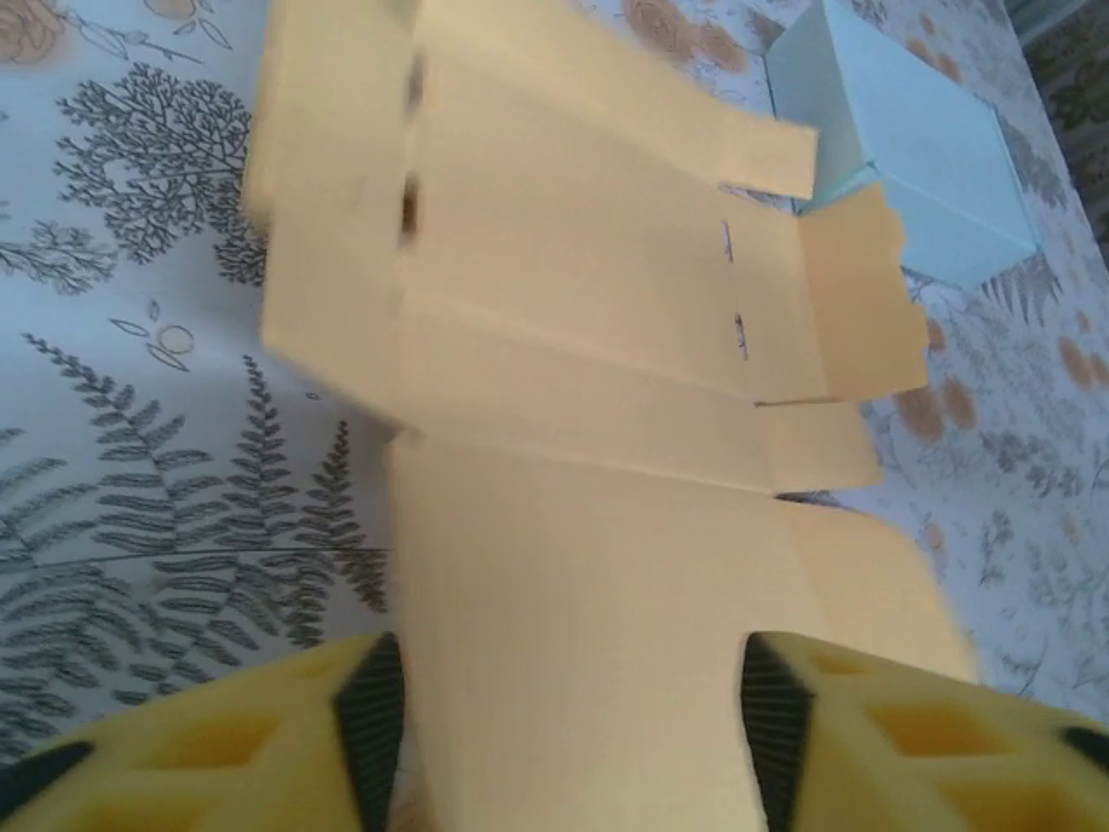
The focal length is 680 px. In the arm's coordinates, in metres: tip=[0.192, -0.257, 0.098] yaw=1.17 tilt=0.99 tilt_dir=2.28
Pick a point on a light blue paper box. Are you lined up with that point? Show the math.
Light blue paper box: pixel (898, 125)
Going straight down, the gripper lands at: (373, 679)
Offset right in the image ~ 0.213 m
Offset up in the image ~ 0.246 m
Image right, in the arm's axes = (cos(yaw), sin(yaw)) = (cos(1.17), sin(1.17)) = (0.390, 0.921)
Image up, in the arm's axes = (-sin(yaw), cos(yaw)) = (-0.921, 0.390)
Move = offset right * image right + offset up * image up = 0.213 * (0.390, 0.921) + 0.246 * (-0.921, 0.390) = (-0.143, 0.292) m
Target = tip + move = (0.192, -0.257) + (-0.143, 0.292) = (0.049, 0.035) m
Distance to move = sqrt((-0.143)**2 + 0.292**2) = 0.325 m
Lined up (within 0.02 m)? 0.325 >= 0.02, so no
